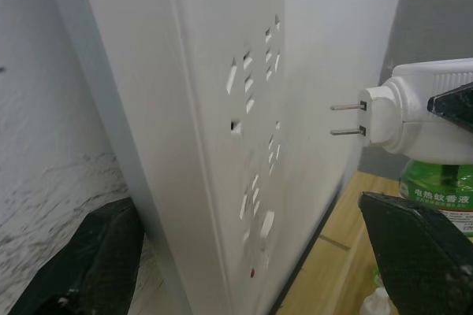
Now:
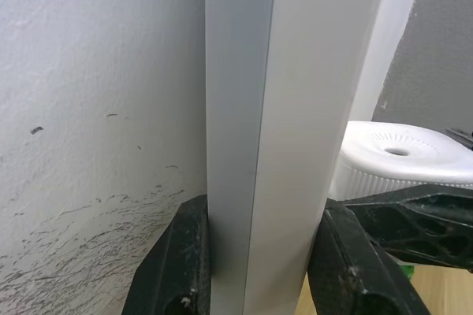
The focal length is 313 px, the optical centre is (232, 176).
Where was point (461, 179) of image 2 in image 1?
out of view
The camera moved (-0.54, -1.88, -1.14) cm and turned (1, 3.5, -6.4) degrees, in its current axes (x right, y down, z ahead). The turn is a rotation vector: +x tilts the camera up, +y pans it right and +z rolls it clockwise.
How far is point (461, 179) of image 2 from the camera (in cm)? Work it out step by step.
Same point in image 1: out of view, so can't triangulate
Estimated depth ≈ 10.1 cm
